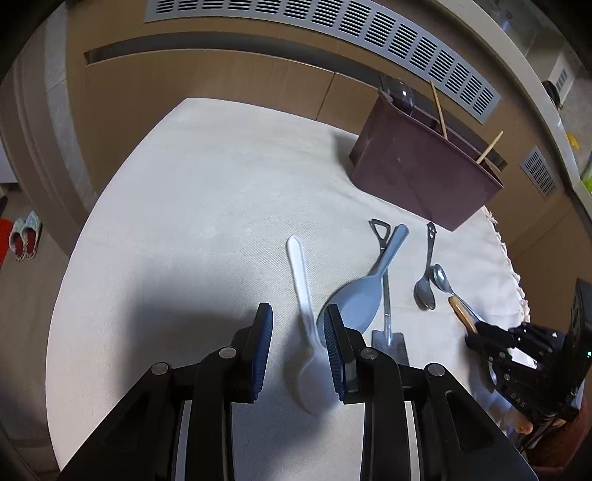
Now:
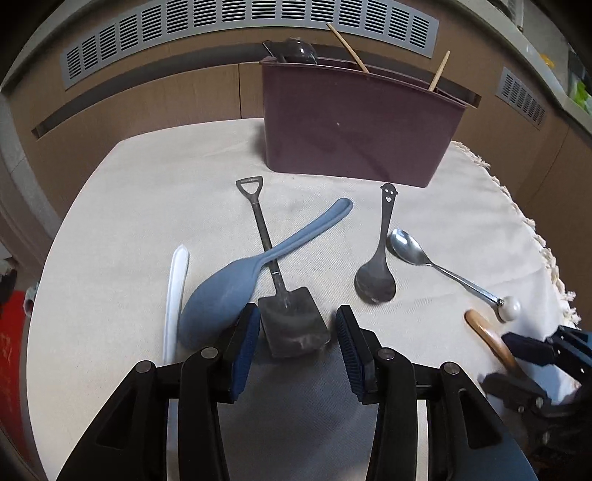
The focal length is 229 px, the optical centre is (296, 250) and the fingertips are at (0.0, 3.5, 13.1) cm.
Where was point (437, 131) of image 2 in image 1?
[477, 197]
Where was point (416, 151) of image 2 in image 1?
[457, 206]
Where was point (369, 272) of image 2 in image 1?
[421, 286]
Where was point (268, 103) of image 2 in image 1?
[373, 136]
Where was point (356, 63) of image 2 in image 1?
[439, 122]
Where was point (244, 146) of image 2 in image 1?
[327, 153]
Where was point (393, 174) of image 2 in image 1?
[434, 216]
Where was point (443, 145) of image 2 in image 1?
[476, 208]
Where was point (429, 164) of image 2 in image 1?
[461, 217]
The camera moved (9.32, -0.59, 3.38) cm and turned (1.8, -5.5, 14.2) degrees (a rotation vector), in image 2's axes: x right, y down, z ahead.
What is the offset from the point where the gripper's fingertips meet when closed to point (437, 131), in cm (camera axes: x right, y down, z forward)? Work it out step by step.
In image 1: (477, 197)
Lens distortion: too large to triangulate
Depth by eye ≈ 15.7 cm
Right of the camera ≈ 12.8 cm
Down from the camera ≈ -10.8 cm
Offset = (right, down, depth) − fingertips = (12.8, -10.8, 15.7) − (0.0, 3.5, 13.1) = (12.8, -14.3, 2.6) cm
Is that point where the fingertips would close? no
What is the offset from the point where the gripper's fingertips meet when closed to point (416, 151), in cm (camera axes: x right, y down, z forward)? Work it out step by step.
In image 1: (457, 206)
Lens distortion: too large to triangulate
Depth by eye ≈ 17.8 cm
Right of the camera ≈ 11.2 cm
Down from the camera ≈ -9.3 cm
Offset = (right, down, depth) − fingertips = (11.2, -9.3, 17.8) − (0.0, 3.5, 13.1) = (11.2, -12.8, 4.7) cm
Is that point where the fingertips would close? no
